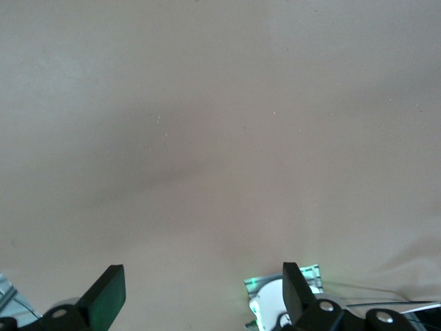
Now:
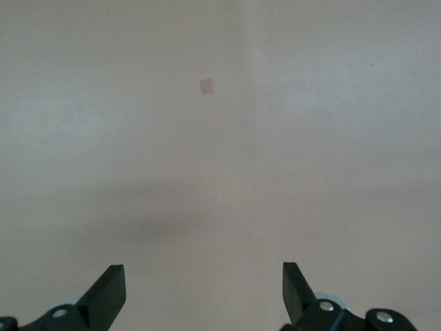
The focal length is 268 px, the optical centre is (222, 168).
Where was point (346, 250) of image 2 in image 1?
[388, 160]
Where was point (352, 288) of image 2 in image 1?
[394, 197]
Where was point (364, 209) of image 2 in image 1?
[410, 111]
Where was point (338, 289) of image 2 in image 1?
[379, 201]
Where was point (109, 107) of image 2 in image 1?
[83, 45]
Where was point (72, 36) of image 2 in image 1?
out of view
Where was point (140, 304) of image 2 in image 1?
[179, 250]
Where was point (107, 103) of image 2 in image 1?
[77, 40]
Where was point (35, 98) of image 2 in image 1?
out of view
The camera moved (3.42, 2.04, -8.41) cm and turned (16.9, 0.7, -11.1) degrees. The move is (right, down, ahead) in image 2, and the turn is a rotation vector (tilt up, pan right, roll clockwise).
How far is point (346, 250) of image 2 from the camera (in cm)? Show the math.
Same point in image 1: (388, 160)
Lens distortion: small
Corrected for the turn = (388, 160) rotated by (-16.9, -0.7, 11.1) degrees = (383, 274)
Disparity in x = 383 - 346 = 37 px
Pixels from centre = 383 - 222 = 161 px
Depth = (focal length × move right - pixels from centre × move ahead) / disparity = (268 × 3.42 - 161 × (-8.41)) / 37 = (916.56 - (-1354.01)) / 37 = 2270.57 / 37 = 61.4 cm
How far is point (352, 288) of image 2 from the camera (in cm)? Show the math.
Same point in image 1: (394, 197)
Lens distortion: small
Corrected for the turn = (394, 197) rotated by (-16.9, -0.7, 11.1) degrees = (389, 318)
Disparity in x = 389 - 352 = 37 px
Pixels from centre = 389 - 222 = 167 px
Depth = (focal length × move right - pixels from centre × move ahead) / disparity = (268 × 3.42 - 167 × (-8.41)) / 37 = (916.56 - (-1404.47)) / 37 = 2321.03 / 37 = 62.7 cm
